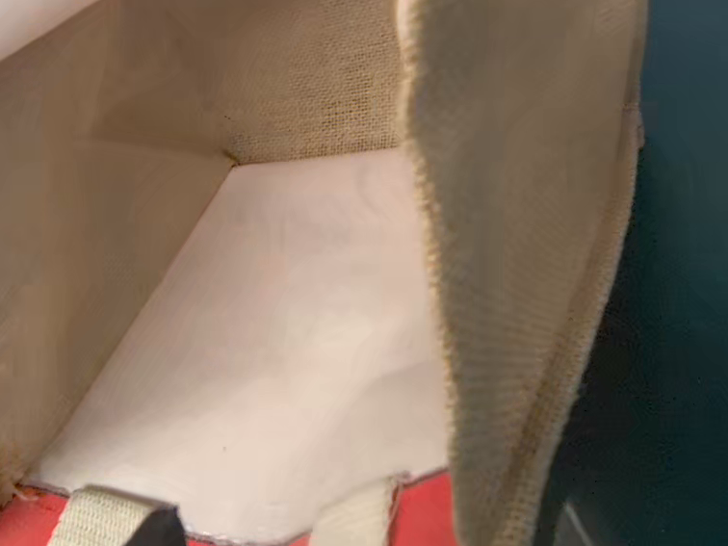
Query: which is nearer, point (82,374) or point (198,518)
Result: point (198,518)
Query: depth from camera for point (657,283)
(in centimetres)
Result: 28.8cm
Query: Say whether point (444,321) sits closer to the lens than point (697,537) does.
Result: yes
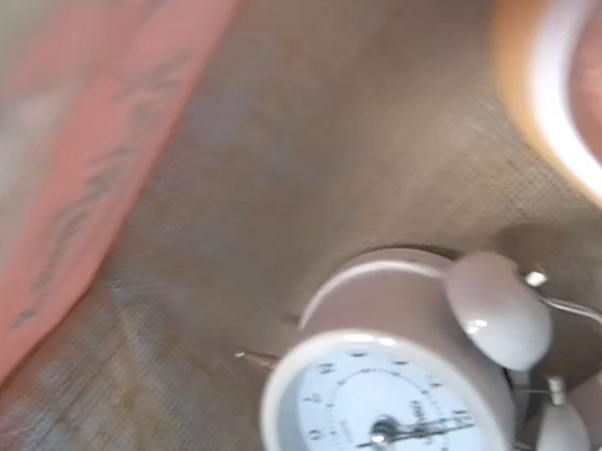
Query: which is nearer, point (135,87) or point (277,99)
Result: point (135,87)
Query: depth from camera for point (252,191)
(in centimetres)
Result: 20.0cm
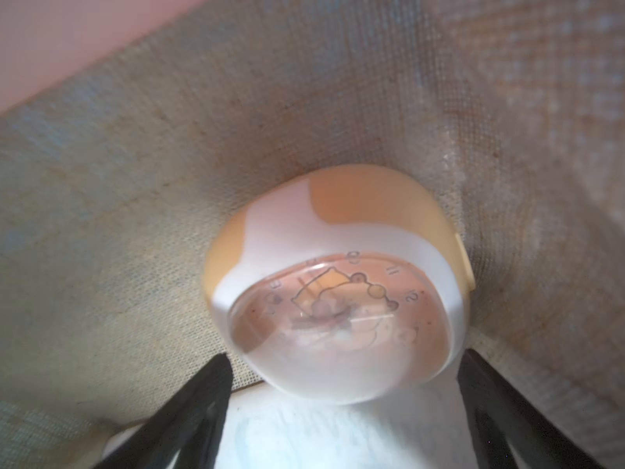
Query: which is nearer, point (485,417) or point (70,176)
Result: point (485,417)
Query: depth from camera for point (156,153)
(in centimetres)
Result: 11.1cm
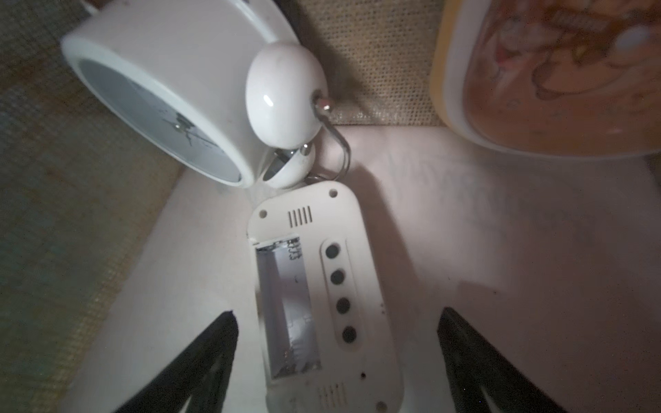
Query: which is nearer, point (474,363) or point (506,318)
Result: point (474,363)
Query: depth from camera for point (423,300)
(in centimetres)
Result: 11.1cm
